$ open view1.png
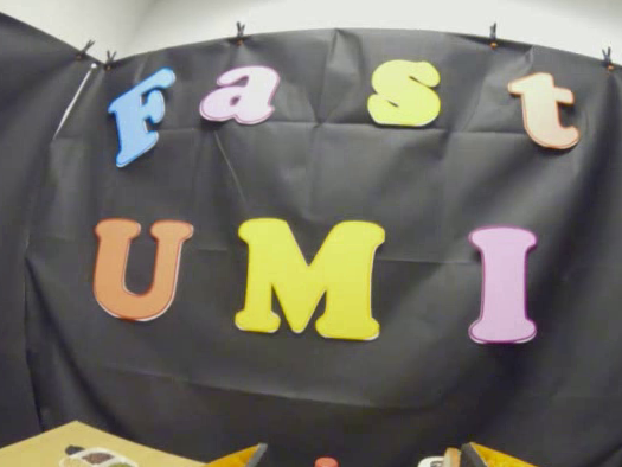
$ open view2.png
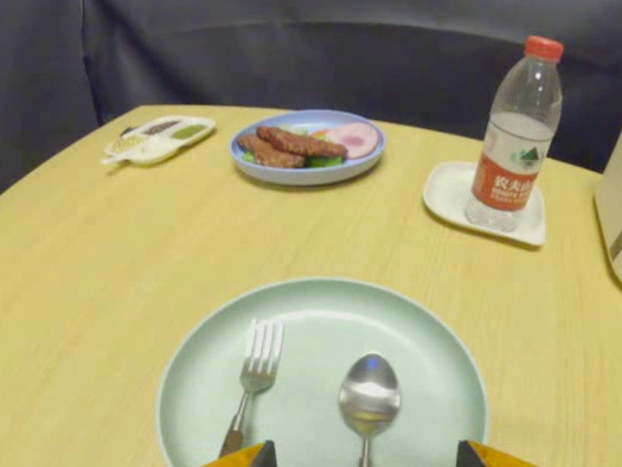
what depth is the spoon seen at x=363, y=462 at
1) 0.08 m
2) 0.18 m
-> 2
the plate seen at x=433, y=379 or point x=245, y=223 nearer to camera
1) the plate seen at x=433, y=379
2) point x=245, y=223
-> 1
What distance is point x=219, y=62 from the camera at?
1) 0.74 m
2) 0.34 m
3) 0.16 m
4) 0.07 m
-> 1
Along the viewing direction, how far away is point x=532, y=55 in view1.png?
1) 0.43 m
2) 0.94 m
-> 2
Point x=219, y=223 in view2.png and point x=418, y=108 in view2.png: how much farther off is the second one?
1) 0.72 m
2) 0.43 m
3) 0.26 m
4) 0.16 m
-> 3
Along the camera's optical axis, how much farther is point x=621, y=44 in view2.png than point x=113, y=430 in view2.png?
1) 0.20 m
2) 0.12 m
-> 1
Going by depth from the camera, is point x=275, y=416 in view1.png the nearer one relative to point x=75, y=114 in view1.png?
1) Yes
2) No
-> 1
